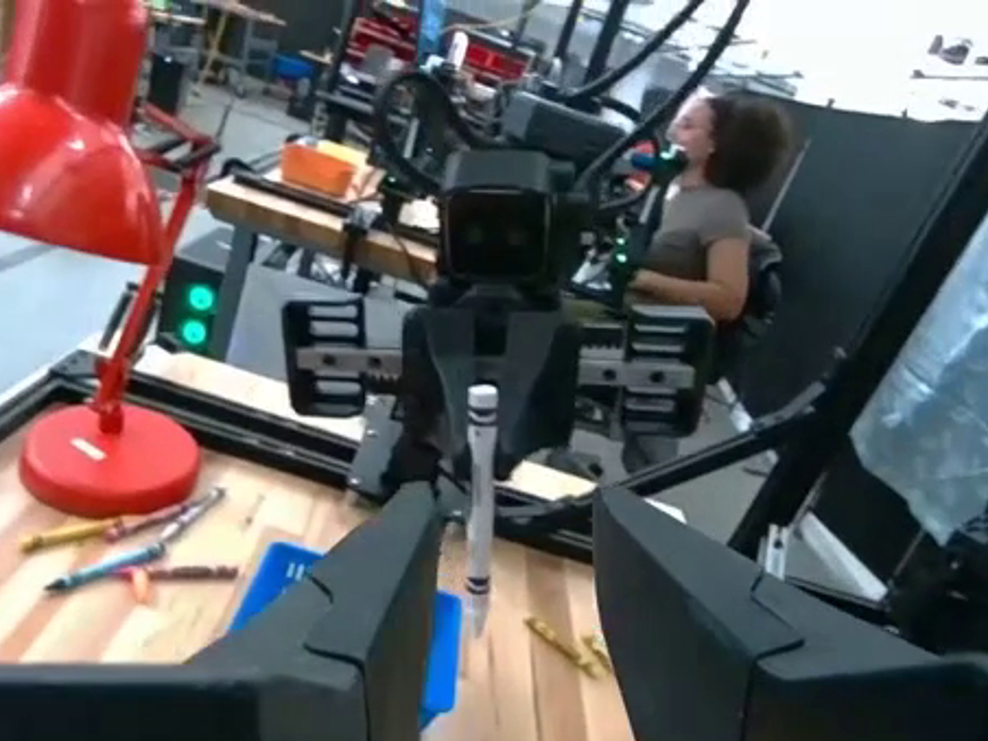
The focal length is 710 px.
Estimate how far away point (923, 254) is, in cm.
60.5
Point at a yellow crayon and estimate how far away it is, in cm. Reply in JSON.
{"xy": [86, 532], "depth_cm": 56.1}
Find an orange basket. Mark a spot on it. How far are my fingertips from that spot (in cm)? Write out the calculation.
Where the fingertips would meet: pixel (522, 523), depth: about 11.0 cm
Orange basket: pixel (318, 171), depth: about 200.7 cm
Ahead = object depth - fingertip depth = 200.7 - 11.0 = 189.7 cm
Right of the fingertips: about -40.4 cm
Down from the fingertips: about -66.5 cm
Straight-line distance = sqrt(ahead^2 + right^2 + down^2) = sqrt(189.7^2 + (-40.4)^2 + (-66.5)^2) = 205.0 cm
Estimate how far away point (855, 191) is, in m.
3.50
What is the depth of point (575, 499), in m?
0.75
